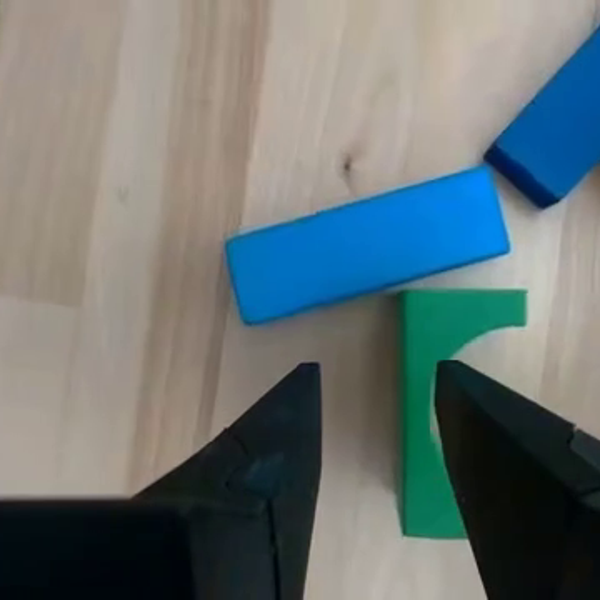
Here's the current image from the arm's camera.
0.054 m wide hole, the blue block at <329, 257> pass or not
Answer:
yes
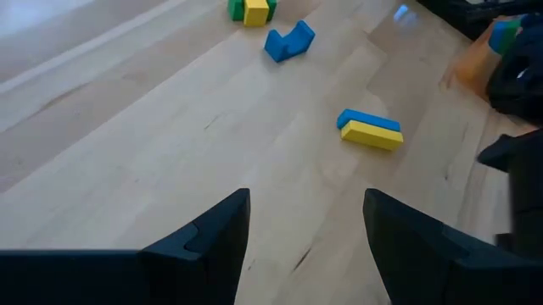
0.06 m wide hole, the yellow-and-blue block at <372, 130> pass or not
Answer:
yes
